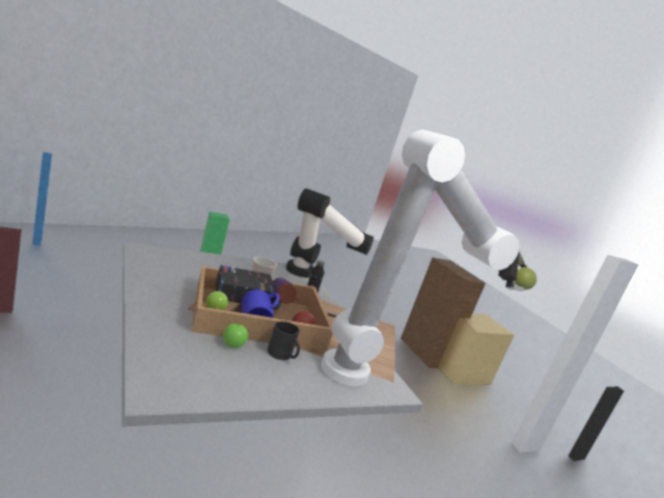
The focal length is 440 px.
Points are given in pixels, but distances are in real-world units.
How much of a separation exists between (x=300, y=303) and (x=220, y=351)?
0.462m

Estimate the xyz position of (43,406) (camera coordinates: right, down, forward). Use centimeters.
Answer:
(-131.5, 71.5, 200.7)

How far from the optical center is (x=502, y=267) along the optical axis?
1228mm

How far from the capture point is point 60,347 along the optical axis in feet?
7.927

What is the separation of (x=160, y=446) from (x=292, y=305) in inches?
40.66

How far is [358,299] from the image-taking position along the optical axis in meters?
1.181

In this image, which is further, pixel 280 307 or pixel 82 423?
pixel 82 423

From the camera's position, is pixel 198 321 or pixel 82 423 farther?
pixel 82 423

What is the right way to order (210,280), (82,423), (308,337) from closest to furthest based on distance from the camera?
(308,337), (210,280), (82,423)

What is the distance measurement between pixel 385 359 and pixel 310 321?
10.77 inches

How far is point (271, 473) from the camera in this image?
2037mm

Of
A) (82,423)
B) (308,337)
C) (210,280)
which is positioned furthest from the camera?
(82,423)

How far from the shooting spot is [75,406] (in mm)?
2063

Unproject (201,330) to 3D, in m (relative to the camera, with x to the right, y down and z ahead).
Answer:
(-0.361, 0.226, 1.222)

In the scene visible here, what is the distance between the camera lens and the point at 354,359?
1.177m

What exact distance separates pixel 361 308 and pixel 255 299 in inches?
13.44

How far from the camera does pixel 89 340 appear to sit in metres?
2.540

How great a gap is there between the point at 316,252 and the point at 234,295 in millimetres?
564

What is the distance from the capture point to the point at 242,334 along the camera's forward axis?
1185 millimetres

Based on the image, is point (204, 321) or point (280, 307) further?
point (280, 307)

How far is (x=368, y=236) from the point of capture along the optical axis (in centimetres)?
201.4

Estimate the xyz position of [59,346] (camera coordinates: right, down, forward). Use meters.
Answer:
(-1.496, 0.533, 2.422)

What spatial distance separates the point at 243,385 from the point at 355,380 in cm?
30.6
